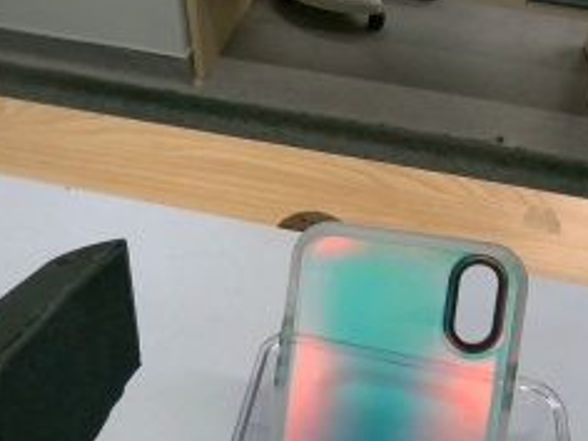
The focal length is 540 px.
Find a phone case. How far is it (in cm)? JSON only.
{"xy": [394, 392], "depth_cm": 17.1}
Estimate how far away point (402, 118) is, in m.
1.473
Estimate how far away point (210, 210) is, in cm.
34.6
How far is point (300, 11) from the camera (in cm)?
183.8
